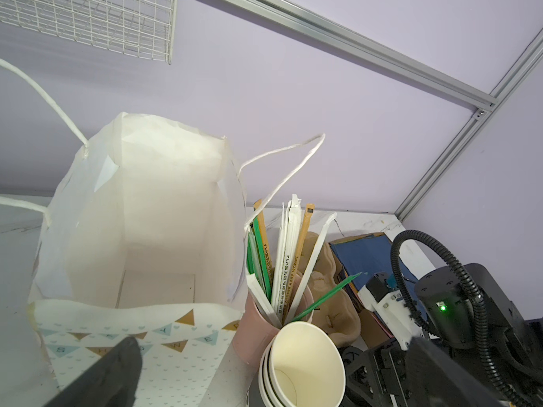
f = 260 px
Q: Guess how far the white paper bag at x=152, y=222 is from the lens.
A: ~382 mm.
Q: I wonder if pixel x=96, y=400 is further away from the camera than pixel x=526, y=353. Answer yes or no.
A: No.
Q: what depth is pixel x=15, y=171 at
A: ~477 mm.
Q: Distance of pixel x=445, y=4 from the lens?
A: ~494 mm.
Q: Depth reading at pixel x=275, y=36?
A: ~455 mm.
